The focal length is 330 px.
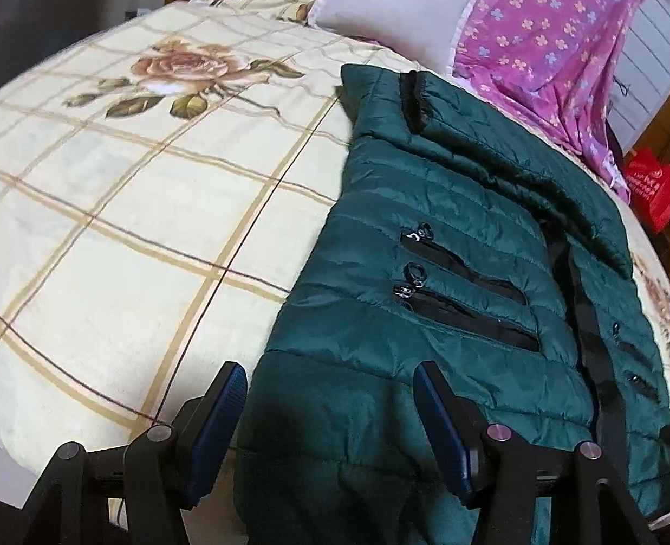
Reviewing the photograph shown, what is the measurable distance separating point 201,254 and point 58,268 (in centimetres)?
9.9

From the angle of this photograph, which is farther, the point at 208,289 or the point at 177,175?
the point at 177,175

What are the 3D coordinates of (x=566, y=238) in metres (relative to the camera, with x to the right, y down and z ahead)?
(0.255, -0.039, 0.301)

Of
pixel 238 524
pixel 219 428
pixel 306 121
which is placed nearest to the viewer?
pixel 219 428

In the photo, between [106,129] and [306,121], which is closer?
[106,129]

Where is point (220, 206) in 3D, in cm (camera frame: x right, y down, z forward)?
(-8.1, -4.7, 22.3)

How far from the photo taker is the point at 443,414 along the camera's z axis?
0.083m

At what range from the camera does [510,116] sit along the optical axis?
2.265 feet

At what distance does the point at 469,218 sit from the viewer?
25.6 cm

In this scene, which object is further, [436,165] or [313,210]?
[436,165]

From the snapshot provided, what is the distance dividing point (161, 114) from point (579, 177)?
537 millimetres

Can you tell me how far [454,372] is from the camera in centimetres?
15.9

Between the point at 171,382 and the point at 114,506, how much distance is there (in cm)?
7.3

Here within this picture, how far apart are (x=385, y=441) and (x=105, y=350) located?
0.482ft

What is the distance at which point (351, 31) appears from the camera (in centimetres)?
68.0

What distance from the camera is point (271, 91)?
0.352m

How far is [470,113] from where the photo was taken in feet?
1.058

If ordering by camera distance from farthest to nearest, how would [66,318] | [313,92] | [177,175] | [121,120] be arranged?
[313,92] > [121,120] > [177,175] > [66,318]

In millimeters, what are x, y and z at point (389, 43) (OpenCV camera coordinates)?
(142, -591, 706)

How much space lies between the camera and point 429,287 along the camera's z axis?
192mm

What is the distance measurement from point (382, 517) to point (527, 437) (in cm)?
9.2

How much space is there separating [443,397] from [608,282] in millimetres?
376

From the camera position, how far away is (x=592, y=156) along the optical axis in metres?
0.845
